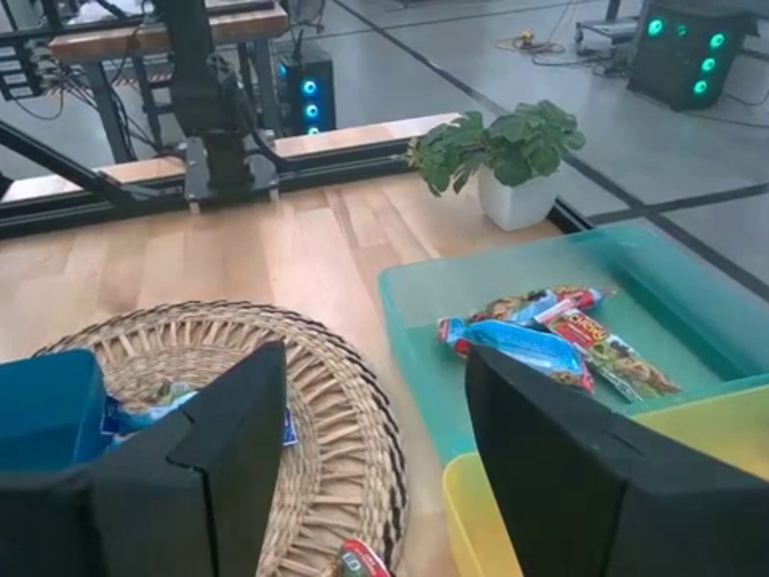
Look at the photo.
Advance the TCP 20 inches along its approach direction: would it remain short of the green tray seen at (731, 313)?
no
How far apart are the fingertips and the basket seen at (298, 385) in inches?
approximately 13.1 inches
In the photo, does the green tray seen at (731, 313) appear to the left of the hand?
no
